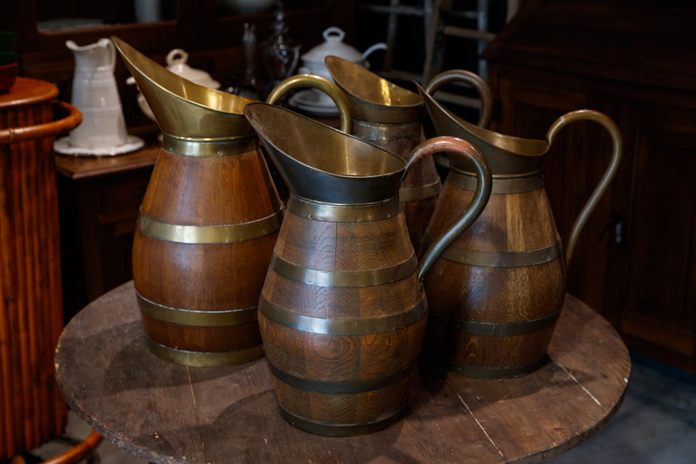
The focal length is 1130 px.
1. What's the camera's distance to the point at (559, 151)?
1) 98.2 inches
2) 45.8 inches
1
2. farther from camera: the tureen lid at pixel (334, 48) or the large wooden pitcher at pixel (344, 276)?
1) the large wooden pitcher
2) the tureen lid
2
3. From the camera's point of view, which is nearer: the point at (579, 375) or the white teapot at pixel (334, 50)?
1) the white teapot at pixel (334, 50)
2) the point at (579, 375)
2
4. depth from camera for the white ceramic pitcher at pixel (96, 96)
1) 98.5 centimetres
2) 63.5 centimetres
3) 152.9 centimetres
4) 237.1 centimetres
4
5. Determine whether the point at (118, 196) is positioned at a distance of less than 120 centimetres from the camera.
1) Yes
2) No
2
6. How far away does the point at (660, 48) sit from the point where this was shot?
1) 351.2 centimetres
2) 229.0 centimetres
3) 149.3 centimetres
2
